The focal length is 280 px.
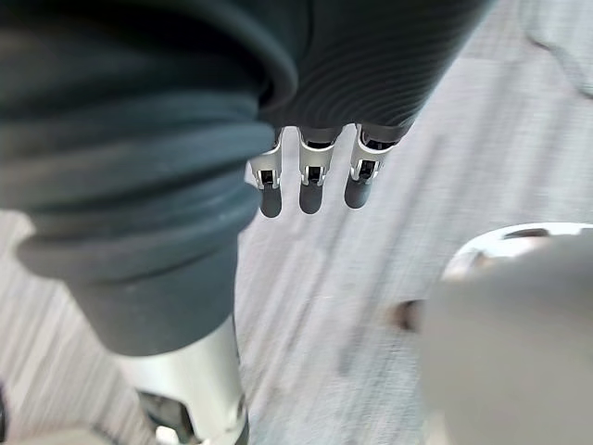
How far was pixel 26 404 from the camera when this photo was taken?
998mm

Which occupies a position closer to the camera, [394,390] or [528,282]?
[528,282]

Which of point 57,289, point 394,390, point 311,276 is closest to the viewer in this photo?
point 394,390

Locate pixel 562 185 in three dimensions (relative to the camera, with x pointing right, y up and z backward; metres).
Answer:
(0.456, 0.080, -0.461)

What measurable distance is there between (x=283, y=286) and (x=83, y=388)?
767mm

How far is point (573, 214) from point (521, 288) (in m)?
0.46

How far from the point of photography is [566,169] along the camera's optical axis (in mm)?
463

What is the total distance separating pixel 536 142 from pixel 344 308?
458 millimetres

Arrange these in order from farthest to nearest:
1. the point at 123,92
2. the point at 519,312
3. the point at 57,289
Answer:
the point at 57,289
the point at 519,312
the point at 123,92

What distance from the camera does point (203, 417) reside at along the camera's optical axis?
6.6cm

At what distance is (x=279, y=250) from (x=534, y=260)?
537 millimetres

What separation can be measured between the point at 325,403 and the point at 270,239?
0.37 meters

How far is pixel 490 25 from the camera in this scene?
1.811 ft

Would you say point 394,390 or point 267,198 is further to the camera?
point 394,390

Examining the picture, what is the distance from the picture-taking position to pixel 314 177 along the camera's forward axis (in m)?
0.18

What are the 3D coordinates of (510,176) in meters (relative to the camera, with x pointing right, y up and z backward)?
(0.392, 0.102, -0.495)

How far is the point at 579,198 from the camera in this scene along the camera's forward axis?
1.473ft

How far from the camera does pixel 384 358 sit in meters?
0.53

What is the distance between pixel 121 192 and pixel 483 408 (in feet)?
0.59

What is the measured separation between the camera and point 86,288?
0.05m

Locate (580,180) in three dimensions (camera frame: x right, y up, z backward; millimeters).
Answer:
(479, 88, -452)

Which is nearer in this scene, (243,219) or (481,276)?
(243,219)

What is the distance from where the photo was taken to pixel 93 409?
2.745 ft
